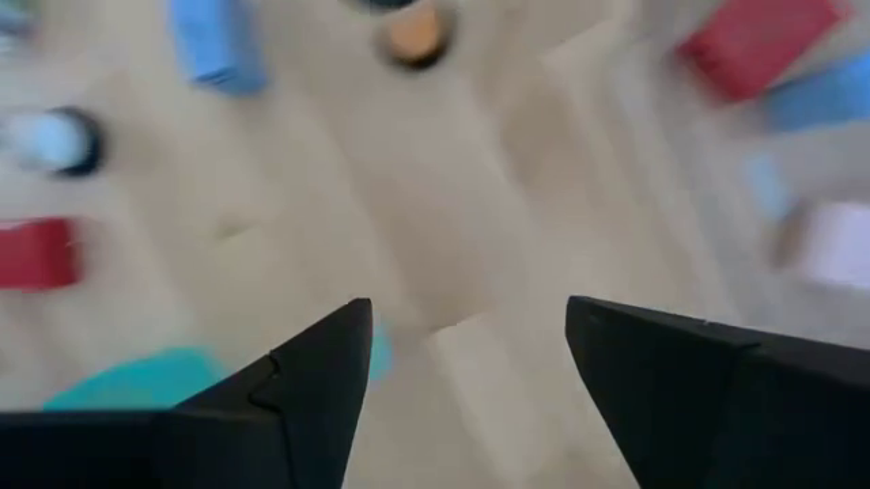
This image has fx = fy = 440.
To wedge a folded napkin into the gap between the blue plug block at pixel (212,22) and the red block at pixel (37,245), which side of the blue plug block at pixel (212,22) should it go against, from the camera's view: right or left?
left
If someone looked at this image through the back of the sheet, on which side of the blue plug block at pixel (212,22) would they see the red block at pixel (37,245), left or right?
right
